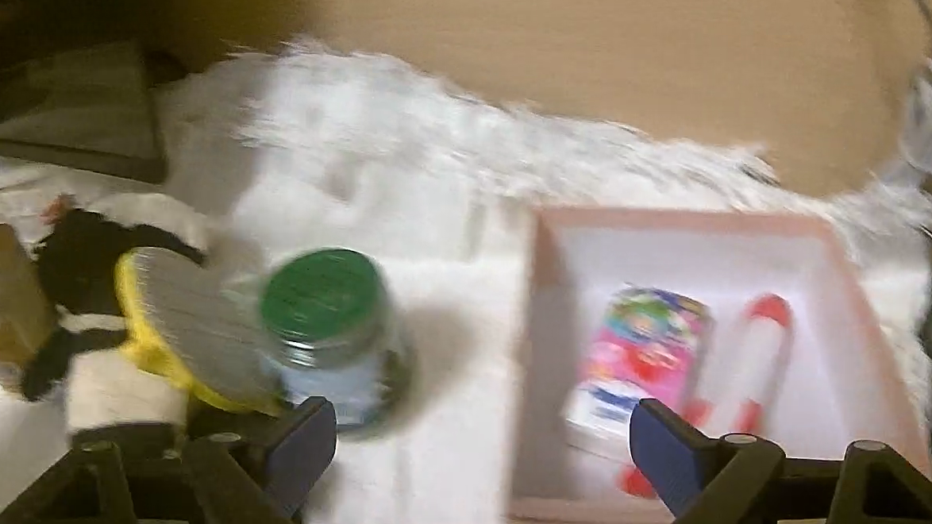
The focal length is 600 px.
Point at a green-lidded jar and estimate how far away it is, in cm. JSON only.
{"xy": [332, 342], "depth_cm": 26.4}
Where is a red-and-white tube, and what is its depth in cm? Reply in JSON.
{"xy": [760, 358], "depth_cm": 31.2}
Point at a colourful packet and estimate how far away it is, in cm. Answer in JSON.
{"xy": [637, 358], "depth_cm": 31.0}
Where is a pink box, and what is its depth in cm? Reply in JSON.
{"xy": [857, 303], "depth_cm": 28.8}
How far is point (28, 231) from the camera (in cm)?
41.3
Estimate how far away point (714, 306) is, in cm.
36.7
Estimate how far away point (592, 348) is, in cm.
31.7
